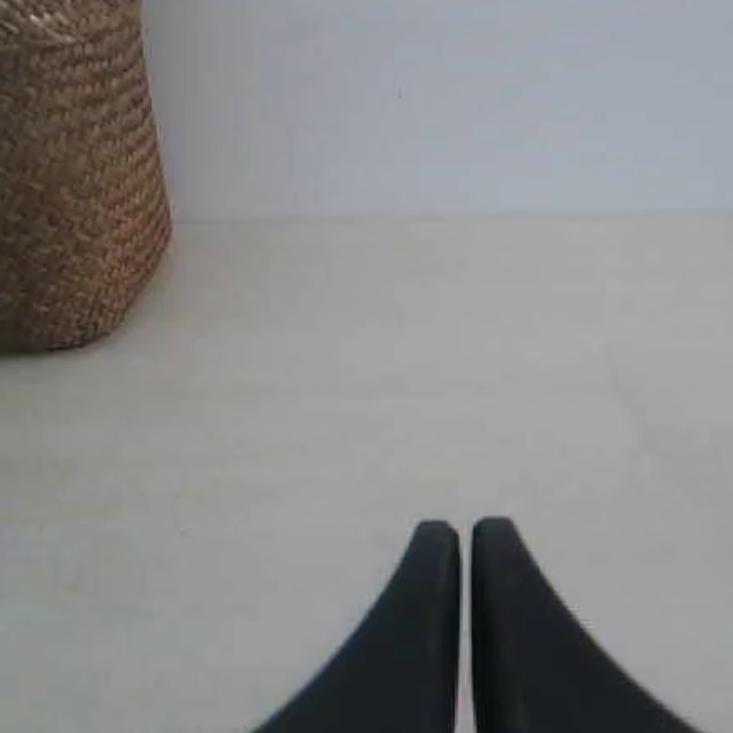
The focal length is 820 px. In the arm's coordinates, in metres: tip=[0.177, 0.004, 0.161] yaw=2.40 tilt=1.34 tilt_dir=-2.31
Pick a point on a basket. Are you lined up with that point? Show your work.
Basket: at (40, 177)
Spot straight below the gripper: below the picture
Error right in the picture ≈ -0.228 m
Error up in the picture ≈ 0.345 m
Picture right, in the arm's axes = (cos(yaw), sin(yaw)) = (cos(2.40), sin(2.40)) = (-0.737, 0.675)
Picture up, in the arm's axes = (-sin(yaw), cos(yaw)) = (-0.675, -0.737)
Move = error right × picture right + error up × picture up = -0.228 × (-0.737, 0.675) + 0.345 × (-0.675, -0.737) = (-0.065, -0.408) m
New position = tip + move = (0.177, 0.004) + (-0.065, -0.408) = (0.112, -0.404) m
Length of the move = √((-0.065)² + (-0.408)²) = 0.413 m
Lined up (within 0.02 m)? 0.413 ≥ 0.02, so no
